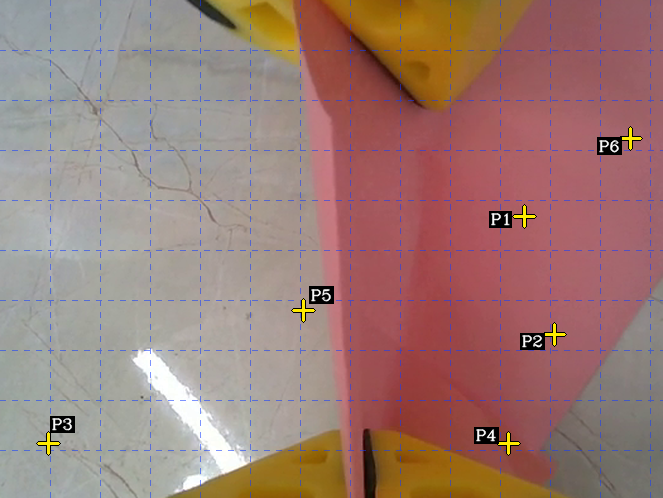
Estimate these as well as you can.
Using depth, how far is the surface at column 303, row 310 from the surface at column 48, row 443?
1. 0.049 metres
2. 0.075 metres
2
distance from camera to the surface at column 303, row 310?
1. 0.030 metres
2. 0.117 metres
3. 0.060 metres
2
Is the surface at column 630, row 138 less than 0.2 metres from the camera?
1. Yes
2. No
1
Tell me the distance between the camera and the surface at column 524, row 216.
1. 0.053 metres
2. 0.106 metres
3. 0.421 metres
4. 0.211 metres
2
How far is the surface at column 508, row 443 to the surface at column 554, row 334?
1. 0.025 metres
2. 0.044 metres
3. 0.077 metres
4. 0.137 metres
1
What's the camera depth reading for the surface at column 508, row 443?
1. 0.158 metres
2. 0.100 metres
2
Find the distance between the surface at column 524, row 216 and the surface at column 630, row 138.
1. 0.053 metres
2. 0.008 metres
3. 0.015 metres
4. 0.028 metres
4
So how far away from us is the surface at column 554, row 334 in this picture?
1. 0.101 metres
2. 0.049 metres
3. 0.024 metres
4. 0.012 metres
1
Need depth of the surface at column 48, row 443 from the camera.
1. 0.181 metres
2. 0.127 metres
2
